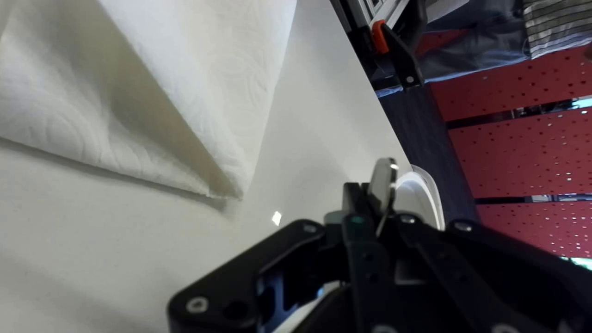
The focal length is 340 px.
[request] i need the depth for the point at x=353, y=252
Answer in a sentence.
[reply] From the lens, the point at x=353, y=252 is about 99 mm away.
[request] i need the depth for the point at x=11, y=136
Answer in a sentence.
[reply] From the lens, the point at x=11, y=136 is about 130 mm away.
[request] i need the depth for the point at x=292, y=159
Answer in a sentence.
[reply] From the lens, the point at x=292, y=159 is about 274 mm away.
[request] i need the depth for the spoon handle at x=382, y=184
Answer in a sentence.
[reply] From the lens, the spoon handle at x=382, y=184 is about 143 mm away.
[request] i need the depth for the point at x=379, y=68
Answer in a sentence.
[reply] From the lens, the point at x=379, y=68 is about 482 mm away.
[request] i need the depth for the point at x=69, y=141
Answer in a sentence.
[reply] From the lens, the point at x=69, y=141 is about 142 mm away.
